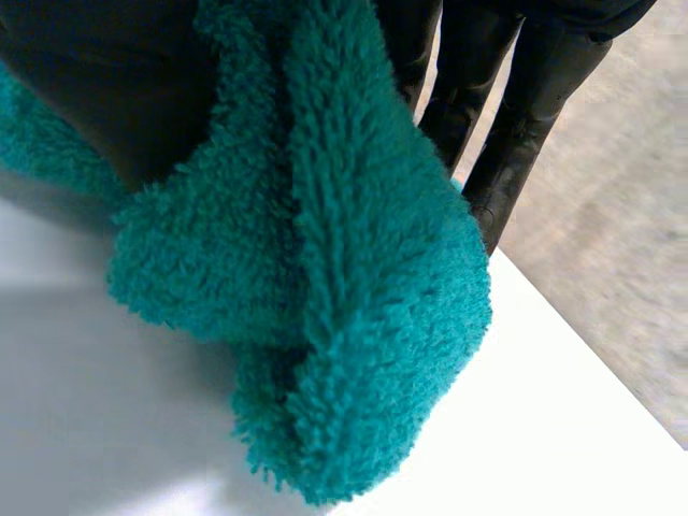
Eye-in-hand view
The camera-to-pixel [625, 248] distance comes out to 50 cm.
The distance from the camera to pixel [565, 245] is 54 cm.
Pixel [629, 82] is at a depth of 51 cm.
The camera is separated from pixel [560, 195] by 55 cm.
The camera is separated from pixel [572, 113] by 54 cm.
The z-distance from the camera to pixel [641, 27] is 50 cm.
